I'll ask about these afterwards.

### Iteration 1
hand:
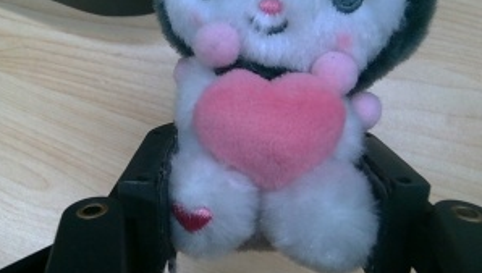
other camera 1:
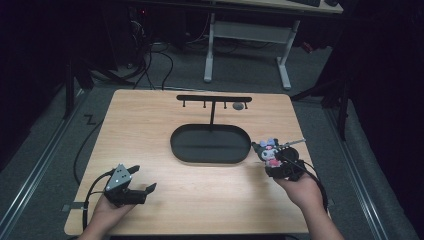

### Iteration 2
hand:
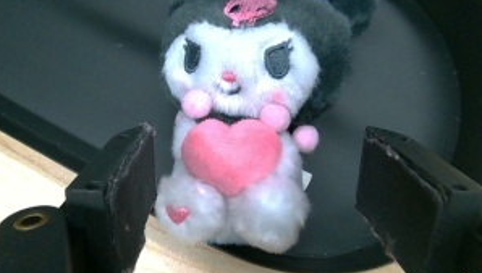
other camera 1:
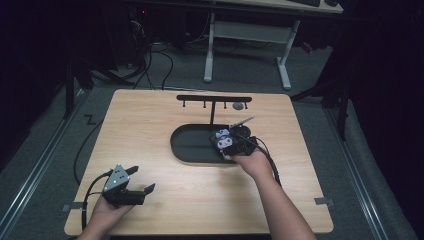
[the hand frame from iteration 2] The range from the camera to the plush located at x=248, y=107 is 12.5 cm.
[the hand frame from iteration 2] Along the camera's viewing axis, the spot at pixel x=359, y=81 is 16.7 cm out.
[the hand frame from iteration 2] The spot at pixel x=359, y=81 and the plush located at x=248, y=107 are 6.9 cm apart.
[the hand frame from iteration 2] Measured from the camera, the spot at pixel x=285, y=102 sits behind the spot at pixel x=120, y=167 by 5.1 cm.
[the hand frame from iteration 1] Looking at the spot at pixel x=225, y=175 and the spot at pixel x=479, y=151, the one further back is the spot at pixel x=479, y=151.
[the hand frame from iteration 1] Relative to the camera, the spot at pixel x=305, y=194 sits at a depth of 7.1 cm.
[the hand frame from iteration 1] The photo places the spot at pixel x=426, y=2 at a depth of 7.0 cm.
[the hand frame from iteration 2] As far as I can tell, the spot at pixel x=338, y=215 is 15.5 cm from the camera.
